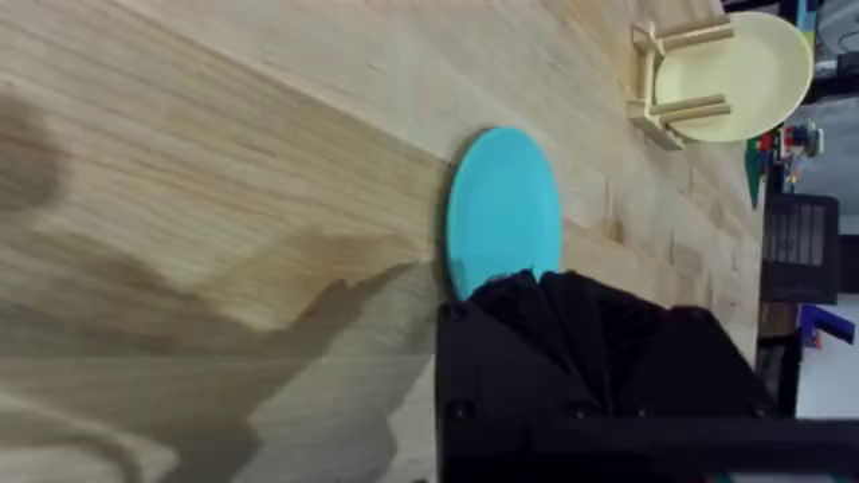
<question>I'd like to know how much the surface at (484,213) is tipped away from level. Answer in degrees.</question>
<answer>1</answer>
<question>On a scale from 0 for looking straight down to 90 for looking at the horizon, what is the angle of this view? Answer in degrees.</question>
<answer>50</answer>
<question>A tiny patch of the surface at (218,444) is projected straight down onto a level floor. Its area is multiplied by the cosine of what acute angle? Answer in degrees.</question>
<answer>0</answer>
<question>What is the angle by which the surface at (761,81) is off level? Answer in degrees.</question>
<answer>81</answer>
